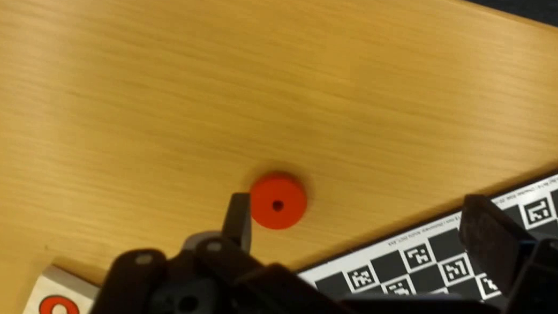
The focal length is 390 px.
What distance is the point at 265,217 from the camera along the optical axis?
0.245m

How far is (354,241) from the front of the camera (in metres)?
0.263

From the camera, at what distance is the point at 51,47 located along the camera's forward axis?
21.9 centimetres

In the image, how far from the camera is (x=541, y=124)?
23.6cm

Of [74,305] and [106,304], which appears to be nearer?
[106,304]

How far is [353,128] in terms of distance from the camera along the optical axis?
0.236 metres

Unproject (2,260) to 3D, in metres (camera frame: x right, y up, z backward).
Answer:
(-0.184, -0.069, -0.265)

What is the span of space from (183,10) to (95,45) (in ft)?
0.175

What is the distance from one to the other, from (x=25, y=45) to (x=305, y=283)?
0.213 metres

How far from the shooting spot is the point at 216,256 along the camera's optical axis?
0.361 ft

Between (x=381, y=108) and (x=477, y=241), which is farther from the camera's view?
(x=381, y=108)

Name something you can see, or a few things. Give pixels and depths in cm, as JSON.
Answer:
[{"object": "loose orange circle", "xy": [279, 201], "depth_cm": 24.7}]

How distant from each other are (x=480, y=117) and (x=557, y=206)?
7.8 cm

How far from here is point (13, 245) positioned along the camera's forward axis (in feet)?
0.858

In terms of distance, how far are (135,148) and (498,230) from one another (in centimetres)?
19.6

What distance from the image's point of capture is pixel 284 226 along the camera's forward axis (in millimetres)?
247

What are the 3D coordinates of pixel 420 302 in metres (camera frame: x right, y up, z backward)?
(0.034, -0.035, -0.095)

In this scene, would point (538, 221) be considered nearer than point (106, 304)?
No
